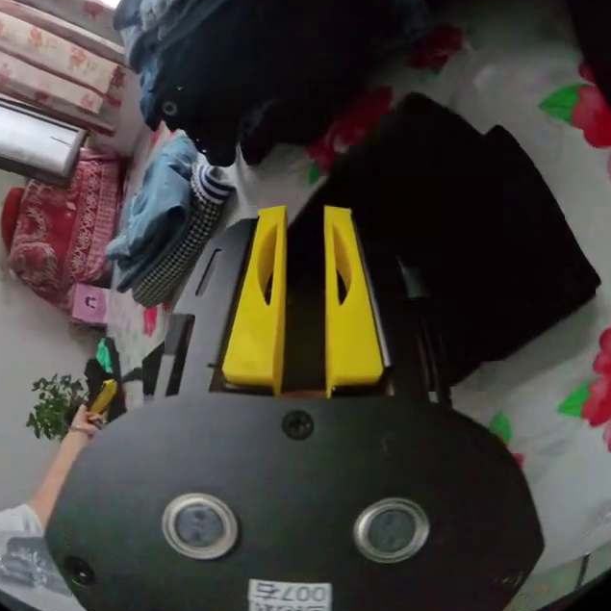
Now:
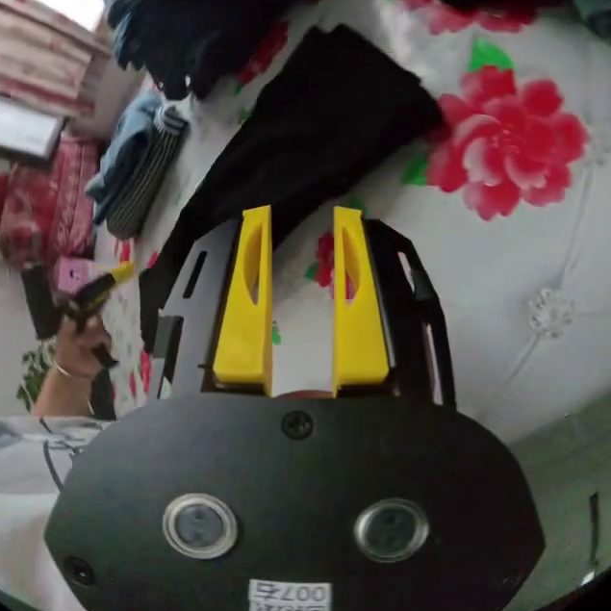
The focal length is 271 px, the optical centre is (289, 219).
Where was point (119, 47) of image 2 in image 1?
[146, 101]
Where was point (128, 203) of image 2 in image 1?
[157, 277]
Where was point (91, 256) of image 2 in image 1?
[108, 286]
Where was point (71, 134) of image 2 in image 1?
[91, 150]
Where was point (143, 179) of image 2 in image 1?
[178, 253]
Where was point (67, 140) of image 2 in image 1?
[87, 157]
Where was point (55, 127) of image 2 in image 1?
[74, 142]
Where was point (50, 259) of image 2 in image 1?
[65, 284]
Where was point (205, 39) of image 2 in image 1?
[272, 99]
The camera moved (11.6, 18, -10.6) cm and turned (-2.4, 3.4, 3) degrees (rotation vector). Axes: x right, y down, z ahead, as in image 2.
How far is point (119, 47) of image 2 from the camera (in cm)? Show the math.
Match in image 1: (146, 101)
Lens distortion: too large to triangulate
Depth ≈ 42.8 cm
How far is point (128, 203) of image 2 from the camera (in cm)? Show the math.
Match in image 1: (157, 277)
Lens distortion: too large to triangulate
Depth ≈ 70.7 cm
